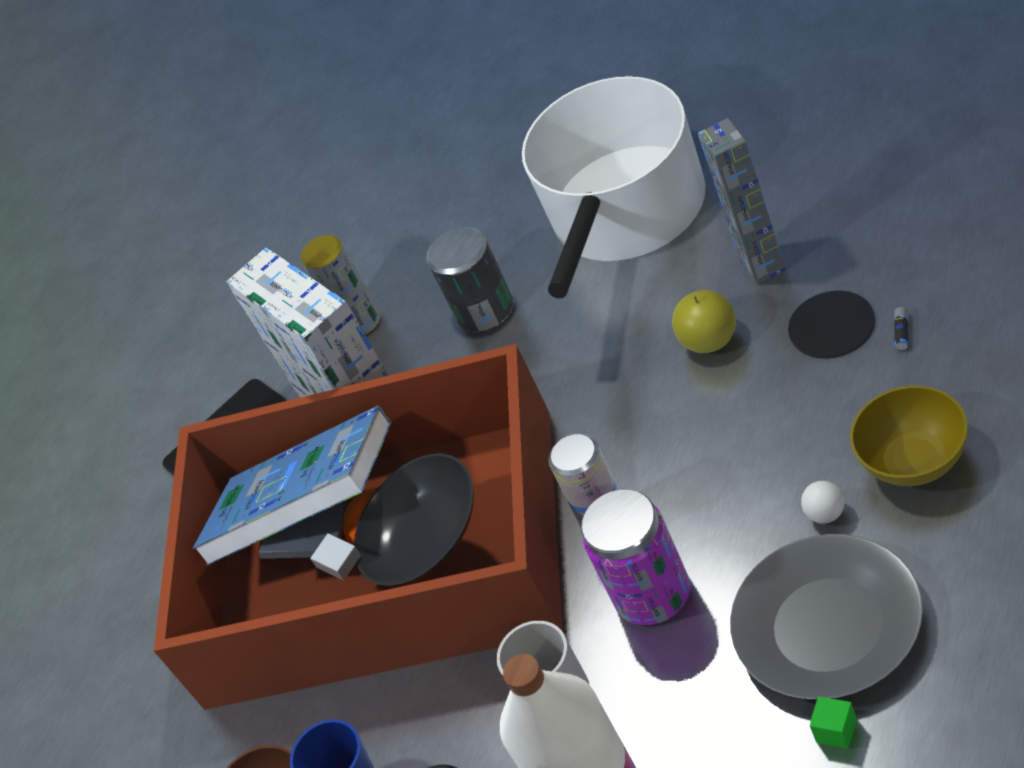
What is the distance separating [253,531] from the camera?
1.947 meters

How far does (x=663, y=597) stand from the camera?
5.946 ft

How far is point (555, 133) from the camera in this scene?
2258 millimetres

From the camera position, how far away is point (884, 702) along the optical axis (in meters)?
1.708

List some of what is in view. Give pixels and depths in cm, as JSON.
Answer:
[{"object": "coaster", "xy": [831, 324], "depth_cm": 201.8}, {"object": "block", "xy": [833, 722], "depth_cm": 167.6}]

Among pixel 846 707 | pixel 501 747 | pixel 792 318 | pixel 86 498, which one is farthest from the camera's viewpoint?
pixel 86 498

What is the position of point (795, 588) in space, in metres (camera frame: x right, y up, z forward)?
(0.280, -0.202, 1.814)

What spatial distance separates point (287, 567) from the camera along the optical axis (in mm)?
2046

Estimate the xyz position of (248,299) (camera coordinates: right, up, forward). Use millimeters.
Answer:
(-294, 94, 2049)

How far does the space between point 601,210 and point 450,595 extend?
54.1 centimetres

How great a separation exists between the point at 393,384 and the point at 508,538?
0.212 meters

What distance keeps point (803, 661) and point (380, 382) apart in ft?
1.849

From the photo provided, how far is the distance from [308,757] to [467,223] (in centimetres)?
79.1

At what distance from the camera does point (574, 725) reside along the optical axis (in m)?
1.501

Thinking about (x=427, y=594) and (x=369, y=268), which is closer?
(x=427, y=594)

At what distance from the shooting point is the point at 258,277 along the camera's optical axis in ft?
6.756

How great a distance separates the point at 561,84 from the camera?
96.12 inches
